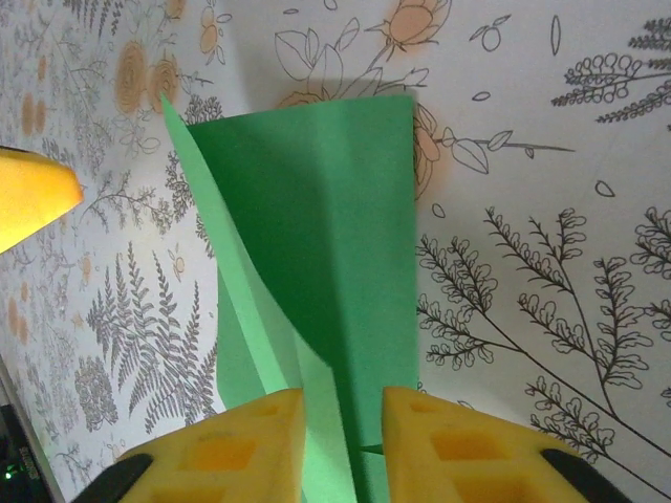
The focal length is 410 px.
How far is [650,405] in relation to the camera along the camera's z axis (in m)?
0.080

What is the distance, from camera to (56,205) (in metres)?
0.184

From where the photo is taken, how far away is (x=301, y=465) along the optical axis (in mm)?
84

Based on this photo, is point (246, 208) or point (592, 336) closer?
point (592, 336)

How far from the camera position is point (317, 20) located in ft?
0.444

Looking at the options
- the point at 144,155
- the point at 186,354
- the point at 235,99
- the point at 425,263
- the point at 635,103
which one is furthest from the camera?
the point at 144,155

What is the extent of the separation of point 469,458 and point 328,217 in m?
0.070

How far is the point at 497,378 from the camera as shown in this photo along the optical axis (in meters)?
0.099

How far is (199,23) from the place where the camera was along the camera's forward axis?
18.1 centimetres

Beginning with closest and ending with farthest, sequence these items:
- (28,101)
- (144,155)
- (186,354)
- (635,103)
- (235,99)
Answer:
(635,103) → (235,99) → (186,354) → (144,155) → (28,101)

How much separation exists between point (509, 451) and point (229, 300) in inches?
5.07

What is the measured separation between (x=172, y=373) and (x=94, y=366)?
0.107 m

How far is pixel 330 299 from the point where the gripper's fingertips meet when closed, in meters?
0.034

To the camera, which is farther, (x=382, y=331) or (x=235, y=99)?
(x=235, y=99)

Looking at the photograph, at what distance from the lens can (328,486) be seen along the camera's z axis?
0.106 metres

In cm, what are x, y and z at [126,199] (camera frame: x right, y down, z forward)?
(-12.2, -3.0, 23.4)

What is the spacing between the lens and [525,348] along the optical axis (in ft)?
0.311

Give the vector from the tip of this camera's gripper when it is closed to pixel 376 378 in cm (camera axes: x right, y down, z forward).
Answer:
(1.0, 0.0, 2.2)

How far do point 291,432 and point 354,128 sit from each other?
78 millimetres

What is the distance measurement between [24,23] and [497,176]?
1.512ft

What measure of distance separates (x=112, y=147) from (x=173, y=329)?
0.407 feet

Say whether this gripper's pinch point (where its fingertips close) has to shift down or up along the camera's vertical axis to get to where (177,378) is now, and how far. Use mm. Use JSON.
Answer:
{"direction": "down", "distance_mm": 27}

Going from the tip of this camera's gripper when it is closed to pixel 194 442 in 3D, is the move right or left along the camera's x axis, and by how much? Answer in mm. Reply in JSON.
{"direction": "left", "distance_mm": 25}

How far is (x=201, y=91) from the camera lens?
0.594ft

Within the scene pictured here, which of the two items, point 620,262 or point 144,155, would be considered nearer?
point 620,262

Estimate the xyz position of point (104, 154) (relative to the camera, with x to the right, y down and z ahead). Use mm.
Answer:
(-147, -61, 255)

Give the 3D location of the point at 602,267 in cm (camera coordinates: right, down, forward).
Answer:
(5.5, 0.3, 8.5)
